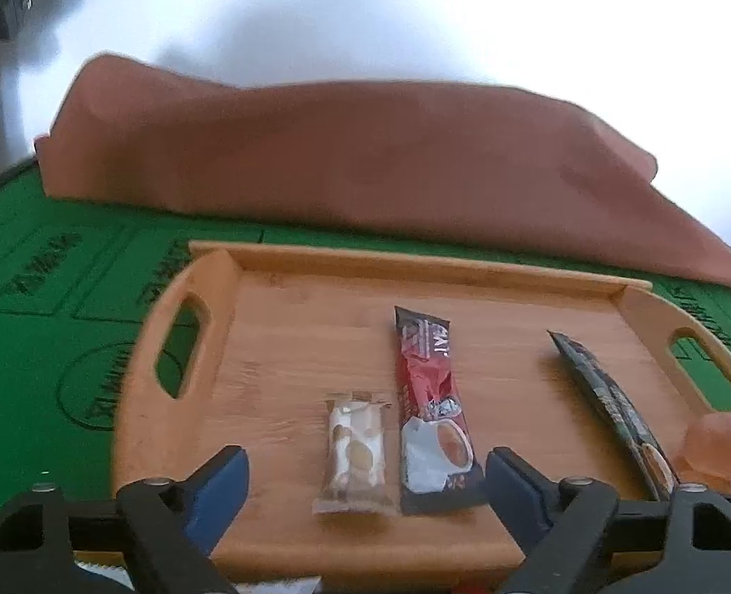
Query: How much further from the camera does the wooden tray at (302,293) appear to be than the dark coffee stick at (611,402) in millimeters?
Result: 91 mm
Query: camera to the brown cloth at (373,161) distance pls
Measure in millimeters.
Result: 485 mm
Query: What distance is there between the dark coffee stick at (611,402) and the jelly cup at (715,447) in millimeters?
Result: 66 mm
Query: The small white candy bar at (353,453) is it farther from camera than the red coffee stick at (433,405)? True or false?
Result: False
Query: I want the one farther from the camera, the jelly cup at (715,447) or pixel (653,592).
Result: The jelly cup at (715,447)
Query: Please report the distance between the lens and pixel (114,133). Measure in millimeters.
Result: 432 mm
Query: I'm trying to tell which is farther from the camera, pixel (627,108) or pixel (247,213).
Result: Pixel (627,108)
